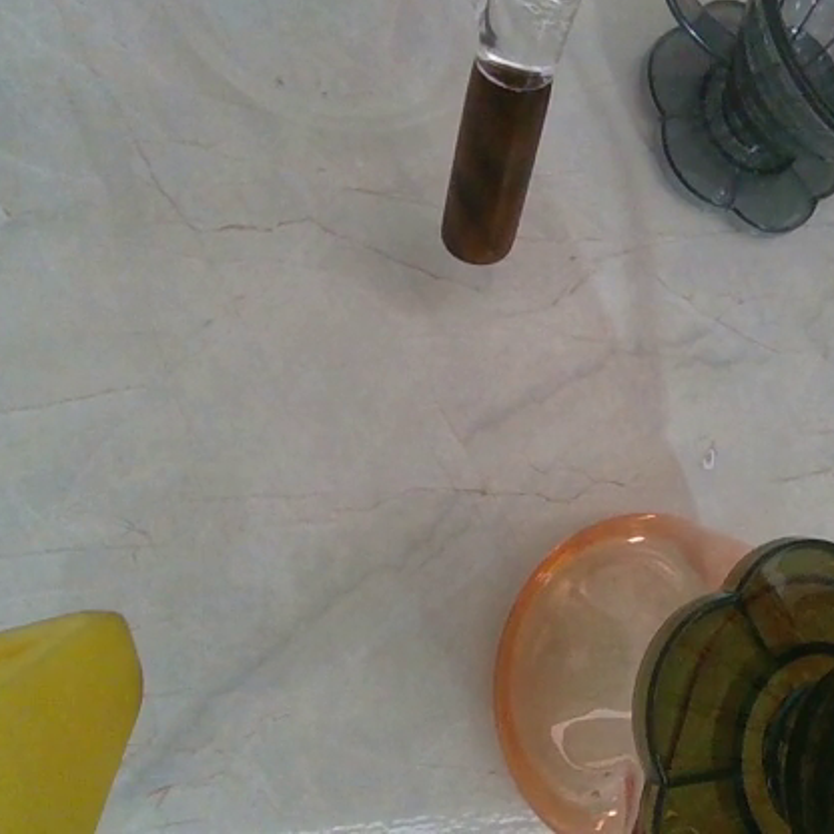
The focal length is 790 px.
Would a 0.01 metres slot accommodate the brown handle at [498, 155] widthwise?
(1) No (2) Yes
1
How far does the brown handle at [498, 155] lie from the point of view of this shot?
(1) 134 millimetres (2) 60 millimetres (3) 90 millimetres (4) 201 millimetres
4
